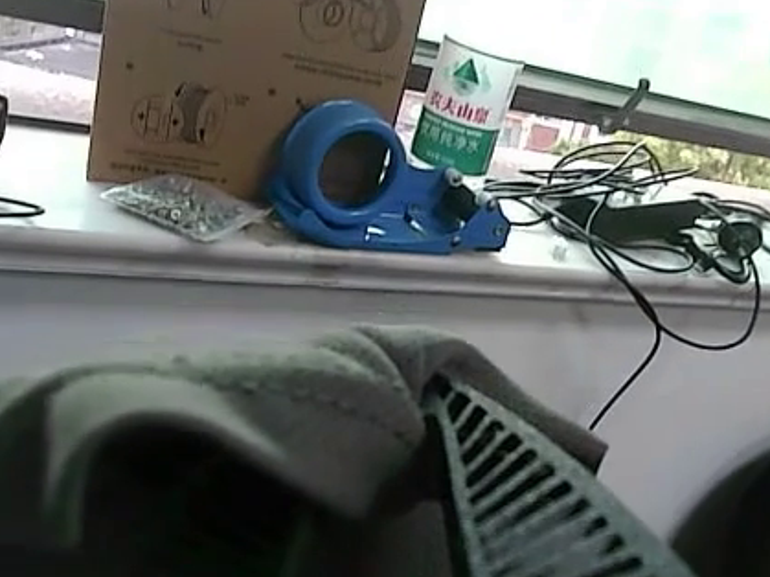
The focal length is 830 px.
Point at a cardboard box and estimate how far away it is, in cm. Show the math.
Position in the image: (263, 2)
Edges: (105, 14), (410, 51)
Apparent size = sqrt((410 - 105)**2 + (51 - 14)**2) = 307 px
Actual size ~ 18.1 cm
Distance = focal length * actual size / apparent size = 830 * 18.1 / 307 = 48.9 cm
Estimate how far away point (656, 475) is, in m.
0.70
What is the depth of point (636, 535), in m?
0.09
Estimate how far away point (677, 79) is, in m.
0.94
